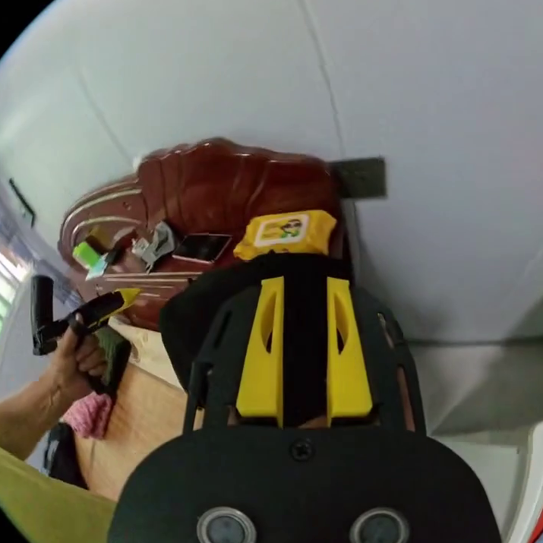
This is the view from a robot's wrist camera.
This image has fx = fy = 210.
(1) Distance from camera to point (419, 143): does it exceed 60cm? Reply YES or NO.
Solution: NO
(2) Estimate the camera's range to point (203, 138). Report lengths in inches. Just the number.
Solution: 17.1
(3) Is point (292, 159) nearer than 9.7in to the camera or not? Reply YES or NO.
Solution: NO
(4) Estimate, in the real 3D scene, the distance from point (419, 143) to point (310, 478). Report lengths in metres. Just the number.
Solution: 0.470
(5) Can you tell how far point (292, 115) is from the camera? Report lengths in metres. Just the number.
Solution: 0.349
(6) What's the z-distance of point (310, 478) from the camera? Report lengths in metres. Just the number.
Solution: 0.034
